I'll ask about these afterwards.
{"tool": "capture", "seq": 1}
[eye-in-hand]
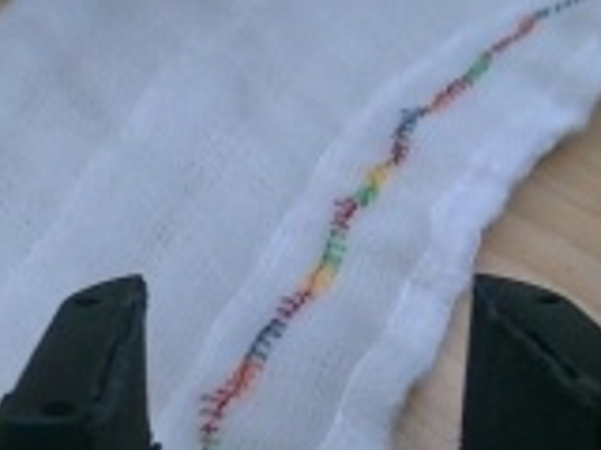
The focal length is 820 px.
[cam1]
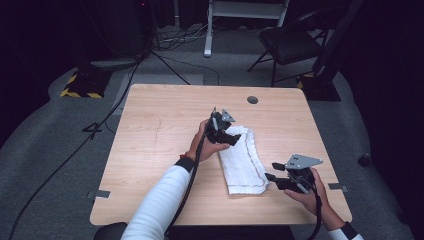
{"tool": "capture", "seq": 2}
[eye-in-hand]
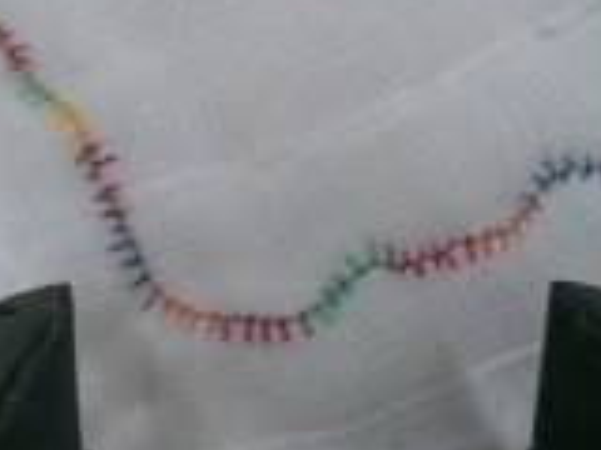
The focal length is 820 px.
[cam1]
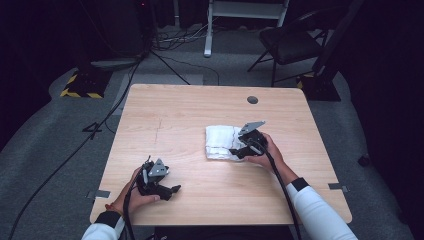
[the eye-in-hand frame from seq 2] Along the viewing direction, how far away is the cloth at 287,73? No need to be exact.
15 centimetres

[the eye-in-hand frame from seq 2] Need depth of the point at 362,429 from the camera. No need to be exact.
10 centimetres

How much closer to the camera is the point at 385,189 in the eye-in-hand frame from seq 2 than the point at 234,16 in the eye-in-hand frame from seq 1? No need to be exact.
11 centimetres

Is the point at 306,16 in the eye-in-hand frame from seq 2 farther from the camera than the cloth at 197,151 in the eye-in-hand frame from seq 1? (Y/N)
N

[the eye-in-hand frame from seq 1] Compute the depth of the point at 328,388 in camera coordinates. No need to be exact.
17 centimetres

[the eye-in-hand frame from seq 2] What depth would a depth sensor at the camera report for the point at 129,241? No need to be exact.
11 centimetres

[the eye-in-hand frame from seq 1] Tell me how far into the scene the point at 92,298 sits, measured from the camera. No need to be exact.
10 centimetres

